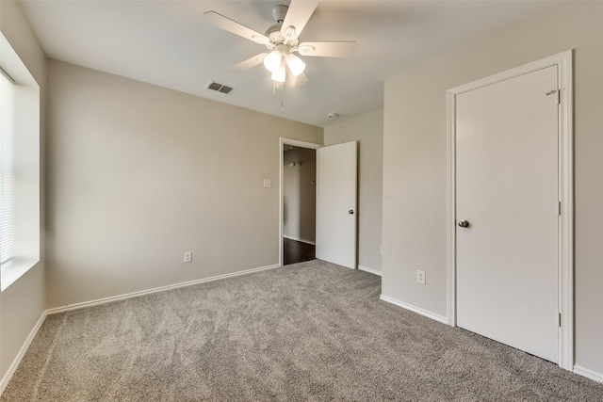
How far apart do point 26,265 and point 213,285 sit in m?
1.64

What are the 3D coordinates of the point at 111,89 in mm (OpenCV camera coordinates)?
(-1965, -1151, 2568)

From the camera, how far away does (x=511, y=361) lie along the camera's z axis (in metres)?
1.70

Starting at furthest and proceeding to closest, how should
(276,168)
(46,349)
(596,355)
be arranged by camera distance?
1. (276,168)
2. (46,349)
3. (596,355)

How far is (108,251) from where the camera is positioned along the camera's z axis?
8.43 ft

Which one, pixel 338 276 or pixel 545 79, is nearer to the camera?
pixel 545 79

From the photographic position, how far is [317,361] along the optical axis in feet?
5.54

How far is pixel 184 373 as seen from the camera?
5.16ft

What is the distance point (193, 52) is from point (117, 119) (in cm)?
117

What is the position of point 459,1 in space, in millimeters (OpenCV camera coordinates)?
(1014, -1283, 1594)

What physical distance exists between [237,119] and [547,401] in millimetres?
3800

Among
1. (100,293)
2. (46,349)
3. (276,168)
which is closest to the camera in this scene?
(46,349)

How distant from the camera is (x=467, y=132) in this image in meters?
2.07

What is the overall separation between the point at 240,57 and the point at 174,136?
129 centimetres

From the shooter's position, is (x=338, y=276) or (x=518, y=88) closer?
(x=518, y=88)

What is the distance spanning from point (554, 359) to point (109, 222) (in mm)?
3881

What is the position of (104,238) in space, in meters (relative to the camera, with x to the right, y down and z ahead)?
(-2.02, 0.39, 2.54)

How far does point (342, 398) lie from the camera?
1.38 m

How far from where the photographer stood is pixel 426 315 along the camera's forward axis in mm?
2318

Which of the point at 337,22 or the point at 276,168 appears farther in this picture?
the point at 276,168

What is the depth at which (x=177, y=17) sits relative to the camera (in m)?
1.74

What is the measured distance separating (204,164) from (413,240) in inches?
102

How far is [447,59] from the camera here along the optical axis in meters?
2.19
